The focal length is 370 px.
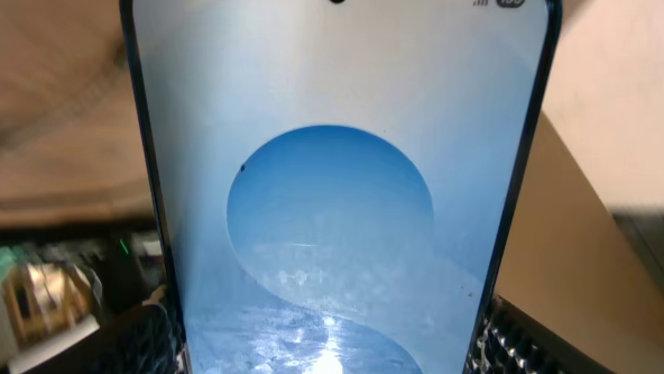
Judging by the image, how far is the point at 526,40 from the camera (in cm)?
6.2

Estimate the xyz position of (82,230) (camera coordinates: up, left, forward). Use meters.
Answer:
(-0.053, 0.304, 0.440)

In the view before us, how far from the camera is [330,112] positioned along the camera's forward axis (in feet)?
0.225

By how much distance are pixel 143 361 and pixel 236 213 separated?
40 mm

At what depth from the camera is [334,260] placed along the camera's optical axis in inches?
3.20

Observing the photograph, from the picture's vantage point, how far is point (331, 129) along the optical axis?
70 mm

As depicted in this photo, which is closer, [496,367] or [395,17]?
[395,17]

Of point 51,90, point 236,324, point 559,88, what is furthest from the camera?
point 559,88

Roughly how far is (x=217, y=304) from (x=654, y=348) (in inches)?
40.19

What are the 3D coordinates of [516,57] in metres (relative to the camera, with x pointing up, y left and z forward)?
(0.023, -0.032, 0.063)

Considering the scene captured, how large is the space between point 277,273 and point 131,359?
35 millimetres

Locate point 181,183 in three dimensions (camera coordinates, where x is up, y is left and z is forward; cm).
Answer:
(0.1, 3.2, 7.6)

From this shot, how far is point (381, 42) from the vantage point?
0.207ft

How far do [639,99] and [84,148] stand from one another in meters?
0.733

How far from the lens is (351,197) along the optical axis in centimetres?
7.5

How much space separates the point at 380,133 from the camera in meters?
0.070

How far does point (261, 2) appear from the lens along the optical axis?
6.1 centimetres

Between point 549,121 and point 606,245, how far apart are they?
1.007 ft

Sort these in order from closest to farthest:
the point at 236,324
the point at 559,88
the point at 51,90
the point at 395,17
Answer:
the point at 395,17 → the point at 236,324 → the point at 51,90 → the point at 559,88

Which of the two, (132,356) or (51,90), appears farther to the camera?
(51,90)

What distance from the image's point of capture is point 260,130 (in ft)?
0.232

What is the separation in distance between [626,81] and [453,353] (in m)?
0.671

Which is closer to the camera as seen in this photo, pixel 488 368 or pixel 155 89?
pixel 155 89
